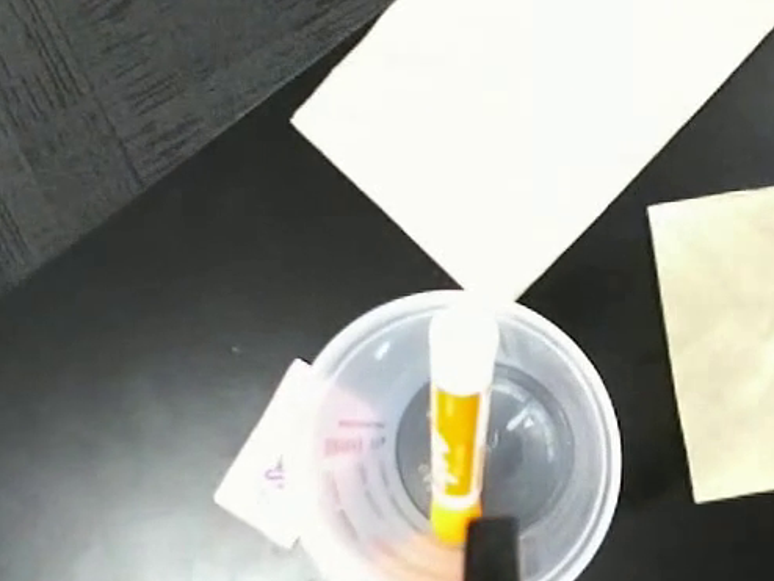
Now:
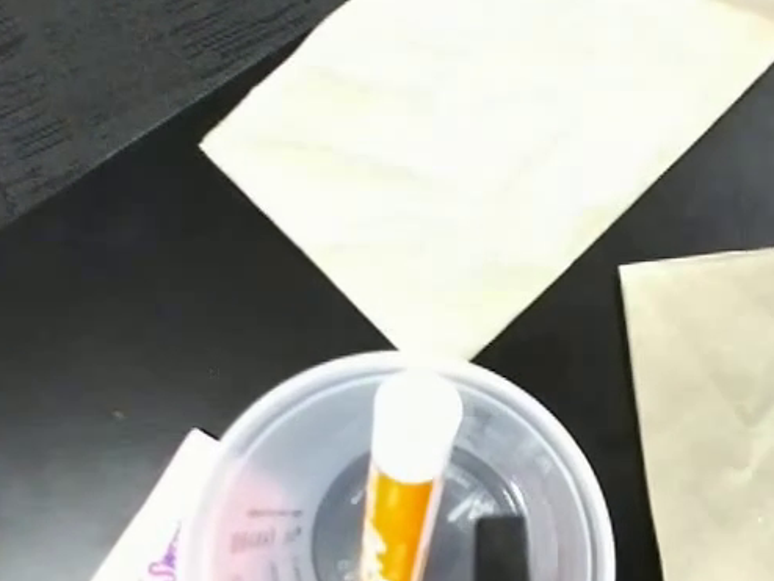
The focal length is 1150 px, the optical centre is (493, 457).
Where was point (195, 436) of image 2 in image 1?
[296, 364]
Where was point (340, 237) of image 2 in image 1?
[410, 192]
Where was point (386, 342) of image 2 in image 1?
[450, 281]
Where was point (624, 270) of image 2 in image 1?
[652, 210]
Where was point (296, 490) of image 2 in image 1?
[379, 406]
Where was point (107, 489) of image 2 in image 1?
[228, 410]
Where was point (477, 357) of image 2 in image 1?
[524, 293]
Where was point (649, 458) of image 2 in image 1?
[676, 371]
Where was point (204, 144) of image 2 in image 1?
[294, 119]
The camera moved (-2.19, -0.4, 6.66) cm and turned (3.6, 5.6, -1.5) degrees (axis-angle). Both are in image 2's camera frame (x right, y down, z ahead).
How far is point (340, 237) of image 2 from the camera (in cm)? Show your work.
Match in image 1: (410, 192)
Lens distortion: small
Without the rotation = (410, 192) rotated by (-3.6, -5.6, 1.5) degrees = (304, 261)
Parallax in x = 304 - 340 = -36 px
Pixels from centre = 304 - 493 = -189 px
Depth = (focal length · move right - pixels from centre · move ahead) / parallax = (1150 · (-2.19) - (-189) · 6.66) / (-36) = (-2518.5 - (-1258.74)) / (-36) = -1259.76 / (-36) = 35.0 cm
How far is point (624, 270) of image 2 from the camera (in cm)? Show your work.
Match in image 1: (652, 210)
Lens distortion: small
Without the rotation = (652, 210) rotated by (-3.6, -5.6, 1.5) degrees = (543, 289)
Parallax in x = 543 - 624 = -81 px
Pixels from centre = 543 - 493 = 50 px
Depth = (focal length · move right - pixels from centre · move ahead) / parallax = (1150 · (-2.19) - 50 · 6.66) / (-81) = (-2518.5 - 333) / (-81) = -2851.5 / (-81) = 35.2 cm
